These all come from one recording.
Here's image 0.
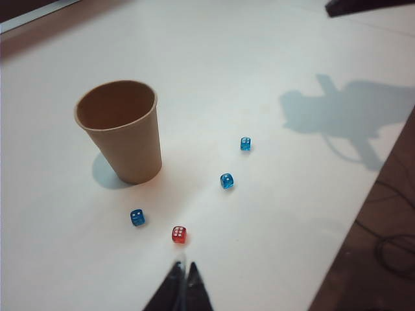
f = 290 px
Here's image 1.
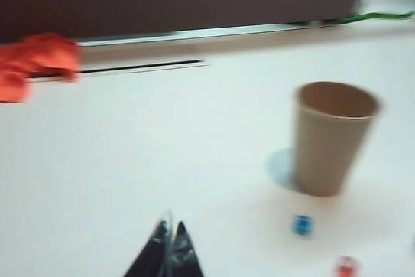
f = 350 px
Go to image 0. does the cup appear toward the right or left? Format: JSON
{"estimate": "left"}
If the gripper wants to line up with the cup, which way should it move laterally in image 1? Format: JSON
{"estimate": "right"}
